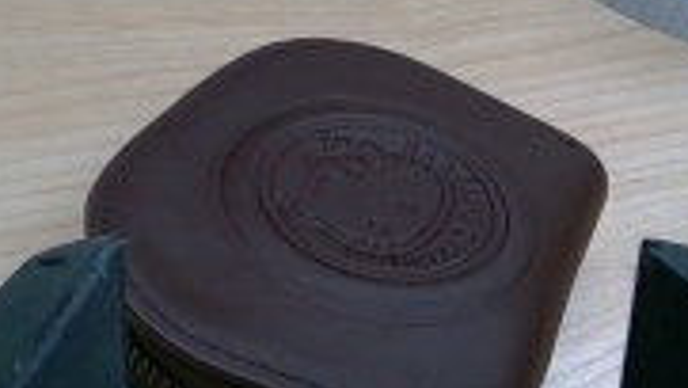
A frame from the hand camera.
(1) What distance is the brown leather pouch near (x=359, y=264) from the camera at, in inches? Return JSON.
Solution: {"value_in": 5.7}
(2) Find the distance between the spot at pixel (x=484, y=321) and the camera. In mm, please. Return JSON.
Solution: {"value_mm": 141}
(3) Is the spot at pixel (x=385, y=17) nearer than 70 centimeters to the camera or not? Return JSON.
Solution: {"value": true}
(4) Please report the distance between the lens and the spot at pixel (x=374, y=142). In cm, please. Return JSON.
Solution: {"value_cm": 17.2}
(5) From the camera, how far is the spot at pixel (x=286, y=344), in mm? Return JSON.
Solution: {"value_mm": 128}
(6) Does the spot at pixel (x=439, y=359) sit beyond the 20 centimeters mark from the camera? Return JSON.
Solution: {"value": false}
